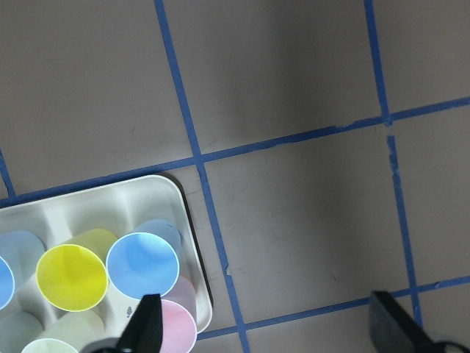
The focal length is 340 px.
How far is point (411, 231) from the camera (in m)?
0.450
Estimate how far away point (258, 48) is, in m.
0.409
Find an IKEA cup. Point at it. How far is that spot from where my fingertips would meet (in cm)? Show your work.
Where the fingertips would meet: at (263, 300), depth: about 16.0 cm
IKEA cup: at (70, 271), depth: about 38.1 cm
Ahead = object depth - fingertip depth = 38.1 - 16.0 = 22.1 cm
Right of the fingertips: about -19.8 cm
Down from the fingertips: about 4.7 cm
Distance = sqrt(ahead^2 + right^2 + down^2) = sqrt(22.1^2 + (-19.8)^2 + 4.7^2) = 30.0 cm
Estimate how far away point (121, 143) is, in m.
0.426
